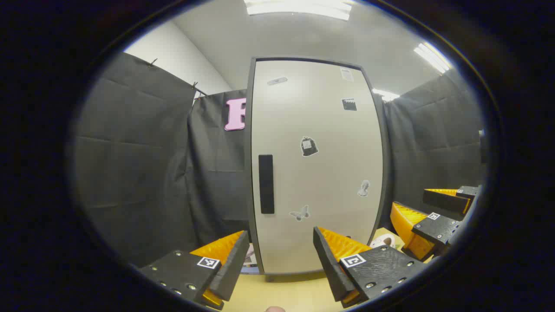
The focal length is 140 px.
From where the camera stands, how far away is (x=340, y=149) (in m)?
0.347

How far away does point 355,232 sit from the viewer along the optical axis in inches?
13.11

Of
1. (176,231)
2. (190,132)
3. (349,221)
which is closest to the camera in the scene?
(349,221)

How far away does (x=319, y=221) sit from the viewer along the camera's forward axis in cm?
33.4

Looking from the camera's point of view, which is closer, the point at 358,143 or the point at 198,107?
the point at 358,143

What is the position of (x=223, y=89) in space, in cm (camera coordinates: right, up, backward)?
(-67.9, 98.6, -145.0)

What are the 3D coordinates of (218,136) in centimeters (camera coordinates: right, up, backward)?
(-46.7, 19.8, -102.9)

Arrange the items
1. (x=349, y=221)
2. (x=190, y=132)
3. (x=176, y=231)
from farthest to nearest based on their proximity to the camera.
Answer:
(x=190, y=132) → (x=176, y=231) → (x=349, y=221)

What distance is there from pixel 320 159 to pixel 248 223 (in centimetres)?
87.2

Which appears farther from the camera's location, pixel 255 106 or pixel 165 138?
pixel 165 138

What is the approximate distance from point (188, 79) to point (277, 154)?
1370 millimetres

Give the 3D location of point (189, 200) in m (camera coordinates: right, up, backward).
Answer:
(-0.716, -0.391, -0.926)

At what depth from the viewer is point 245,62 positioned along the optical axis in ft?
3.702

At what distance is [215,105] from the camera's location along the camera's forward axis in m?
1.086

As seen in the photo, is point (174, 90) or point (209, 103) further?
point (209, 103)

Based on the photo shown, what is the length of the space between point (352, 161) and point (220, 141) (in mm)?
959

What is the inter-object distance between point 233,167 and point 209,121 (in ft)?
1.625

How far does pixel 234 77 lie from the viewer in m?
1.373

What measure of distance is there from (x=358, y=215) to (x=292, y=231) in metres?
0.206

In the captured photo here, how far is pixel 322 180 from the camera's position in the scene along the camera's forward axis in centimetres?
34.0

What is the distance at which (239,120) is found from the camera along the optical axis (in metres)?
1.080

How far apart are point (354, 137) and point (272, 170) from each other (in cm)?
25.6

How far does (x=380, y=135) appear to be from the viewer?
346 millimetres
